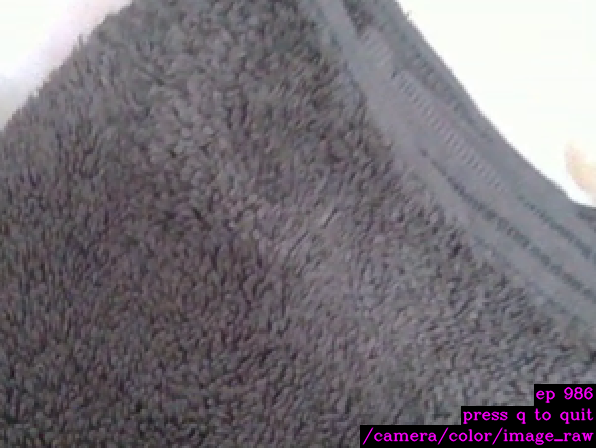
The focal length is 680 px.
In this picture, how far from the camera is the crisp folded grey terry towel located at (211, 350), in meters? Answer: Approx. 0.143 m
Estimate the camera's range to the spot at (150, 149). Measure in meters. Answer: Approx. 0.137 m
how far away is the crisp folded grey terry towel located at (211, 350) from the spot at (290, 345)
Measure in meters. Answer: Approx. 0.018 m
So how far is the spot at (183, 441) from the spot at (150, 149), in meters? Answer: Approx. 0.062 m
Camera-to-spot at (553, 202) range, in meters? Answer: Approx. 0.199 m
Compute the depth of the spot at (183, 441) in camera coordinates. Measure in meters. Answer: Approx. 0.142 m
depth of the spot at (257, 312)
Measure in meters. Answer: Approx. 0.146 m
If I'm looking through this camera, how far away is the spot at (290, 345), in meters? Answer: Approx. 0.149 m
